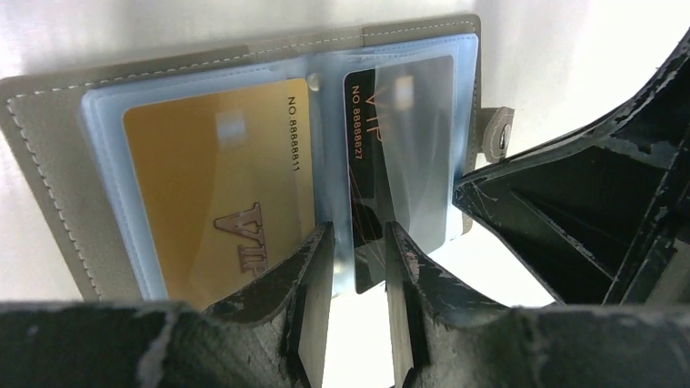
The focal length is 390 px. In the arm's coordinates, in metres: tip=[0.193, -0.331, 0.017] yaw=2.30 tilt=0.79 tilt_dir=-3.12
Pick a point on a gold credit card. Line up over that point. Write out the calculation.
Gold credit card: pixel (218, 144)
Going straight down, the gripper lands at: (357, 230)
Error right in the image ~ -0.047 m
Error up in the image ~ 0.039 m
Image right, in the arm's axes = (cos(yaw), sin(yaw)) = (cos(2.30), sin(2.30)) = (-0.666, 0.746)
Image up, in the arm's axes = (-sin(yaw), cos(yaw)) = (-0.746, -0.666)
Move = error right * image right + error up * image up = -0.047 * (-0.666, 0.746) + 0.039 * (-0.746, -0.666) = (0.002, -0.061) m
Target = tip + move = (0.193, -0.331) + (0.002, -0.061) = (0.195, -0.392) m
Distance to move = sqrt(0.002**2 + (-0.061)**2) = 0.061 m
Lined up before the move (within 0.02 m)? 0.061 >= 0.02, so no
